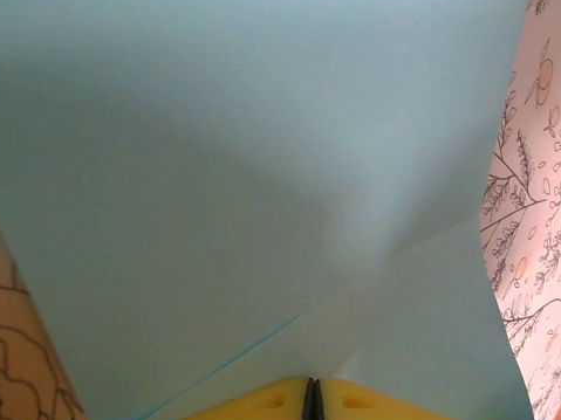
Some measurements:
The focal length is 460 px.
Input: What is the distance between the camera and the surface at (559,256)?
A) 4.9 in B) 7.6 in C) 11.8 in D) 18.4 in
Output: B
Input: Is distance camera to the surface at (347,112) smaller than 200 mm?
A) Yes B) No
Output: A
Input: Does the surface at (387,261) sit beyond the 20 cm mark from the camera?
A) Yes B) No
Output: B
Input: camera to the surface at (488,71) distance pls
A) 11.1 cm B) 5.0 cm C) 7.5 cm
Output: A
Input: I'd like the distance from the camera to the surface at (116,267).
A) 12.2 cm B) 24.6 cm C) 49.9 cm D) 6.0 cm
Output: D
